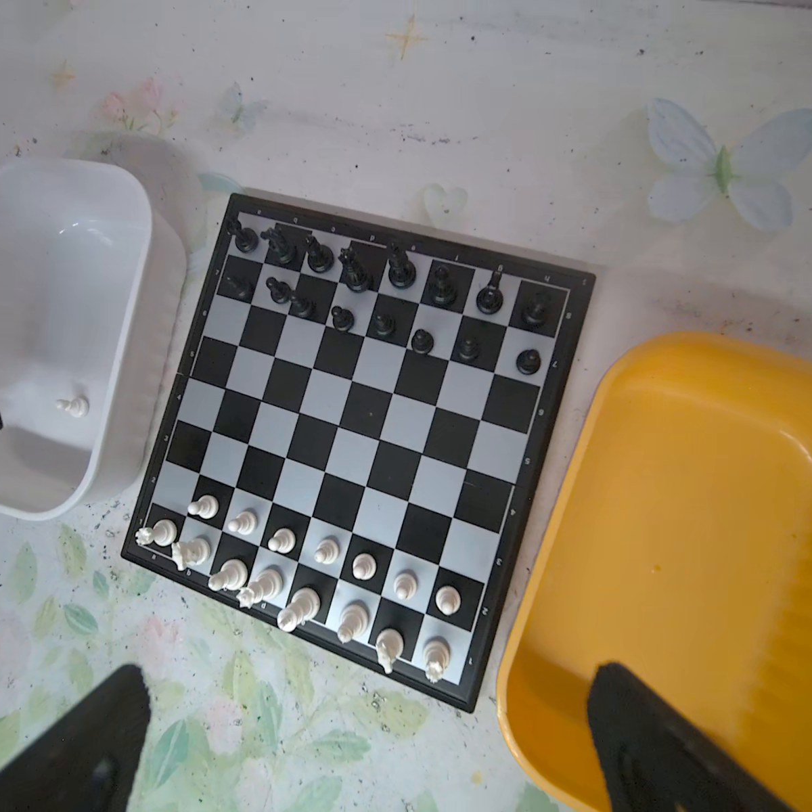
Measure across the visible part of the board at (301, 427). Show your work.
Real span ≈ 27.9 cm
Edges: (171, 391), (533, 493)
Apparent span = √((533 − 171)² + (493 − 391)²) = 376 px
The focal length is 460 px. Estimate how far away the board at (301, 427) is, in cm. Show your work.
Distance = focal length × real span / apparent span = 460 × 27.9 / 376 = 34.1 cm
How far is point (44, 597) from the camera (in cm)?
38.6
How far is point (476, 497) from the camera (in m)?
0.308
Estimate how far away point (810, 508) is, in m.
0.278
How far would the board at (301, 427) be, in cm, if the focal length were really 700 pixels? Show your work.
Distance = focal length × real span / apparent span = 700 × 27.9 / 376 = 51.9 cm
